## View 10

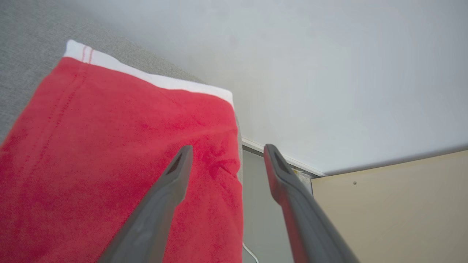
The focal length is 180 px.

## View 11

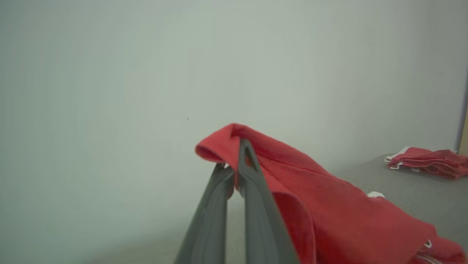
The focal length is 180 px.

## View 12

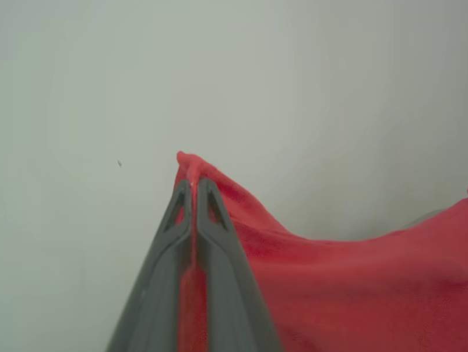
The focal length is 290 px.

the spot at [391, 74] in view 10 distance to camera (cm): 35.5
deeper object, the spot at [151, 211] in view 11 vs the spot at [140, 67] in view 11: spot at [151, 211] in view 11
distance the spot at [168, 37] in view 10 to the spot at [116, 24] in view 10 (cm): 8.3
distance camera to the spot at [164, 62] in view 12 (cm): 38.1
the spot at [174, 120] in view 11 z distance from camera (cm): 46.9
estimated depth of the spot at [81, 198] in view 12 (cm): 35.8
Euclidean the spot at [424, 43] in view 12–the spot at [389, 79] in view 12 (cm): 18.4
